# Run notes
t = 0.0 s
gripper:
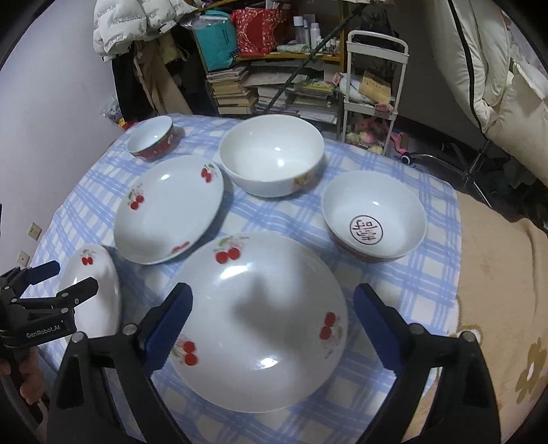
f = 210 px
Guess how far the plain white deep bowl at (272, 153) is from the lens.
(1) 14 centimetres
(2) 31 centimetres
(2)
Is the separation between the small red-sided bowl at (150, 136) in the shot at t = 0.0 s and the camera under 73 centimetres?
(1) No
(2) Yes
(2)
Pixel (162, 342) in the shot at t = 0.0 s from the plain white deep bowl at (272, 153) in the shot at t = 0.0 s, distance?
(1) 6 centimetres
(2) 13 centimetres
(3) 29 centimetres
(3)
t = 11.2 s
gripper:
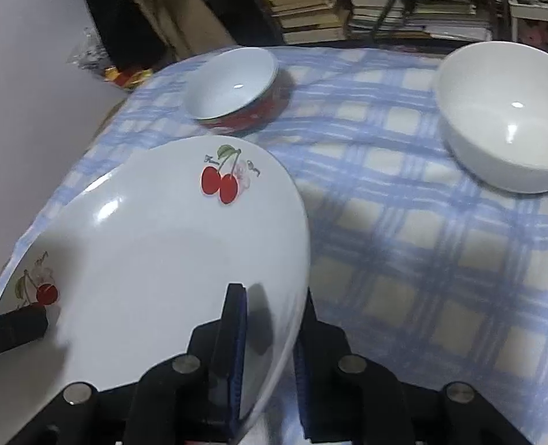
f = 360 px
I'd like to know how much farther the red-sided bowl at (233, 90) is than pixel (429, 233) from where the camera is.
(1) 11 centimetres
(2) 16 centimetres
(2)
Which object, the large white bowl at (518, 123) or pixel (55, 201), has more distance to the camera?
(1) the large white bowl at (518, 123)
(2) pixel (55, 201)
(2)
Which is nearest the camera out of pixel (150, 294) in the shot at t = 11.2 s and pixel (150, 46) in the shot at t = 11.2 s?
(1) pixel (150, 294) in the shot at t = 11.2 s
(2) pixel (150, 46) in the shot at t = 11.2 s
(1)
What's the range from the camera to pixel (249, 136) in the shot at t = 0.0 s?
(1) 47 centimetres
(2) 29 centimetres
(2)
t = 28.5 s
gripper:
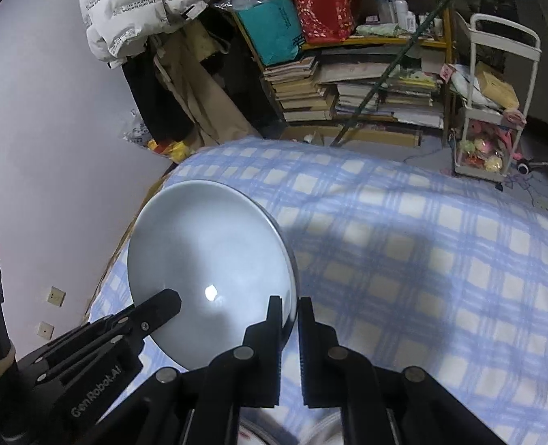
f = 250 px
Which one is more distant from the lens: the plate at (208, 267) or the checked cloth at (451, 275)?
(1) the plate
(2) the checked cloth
(2)
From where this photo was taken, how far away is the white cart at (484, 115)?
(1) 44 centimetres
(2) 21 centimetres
(1)
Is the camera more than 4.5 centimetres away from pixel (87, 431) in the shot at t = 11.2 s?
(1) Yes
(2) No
(1)
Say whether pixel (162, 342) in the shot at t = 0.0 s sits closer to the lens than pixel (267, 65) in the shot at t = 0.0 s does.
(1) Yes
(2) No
(1)
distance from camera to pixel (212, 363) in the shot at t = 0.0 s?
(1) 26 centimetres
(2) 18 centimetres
(2)
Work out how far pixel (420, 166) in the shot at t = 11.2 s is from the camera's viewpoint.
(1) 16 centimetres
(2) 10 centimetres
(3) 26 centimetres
(3)
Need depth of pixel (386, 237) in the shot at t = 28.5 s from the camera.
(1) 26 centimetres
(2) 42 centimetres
(1)
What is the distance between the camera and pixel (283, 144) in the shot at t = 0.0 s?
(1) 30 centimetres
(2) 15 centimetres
(1)
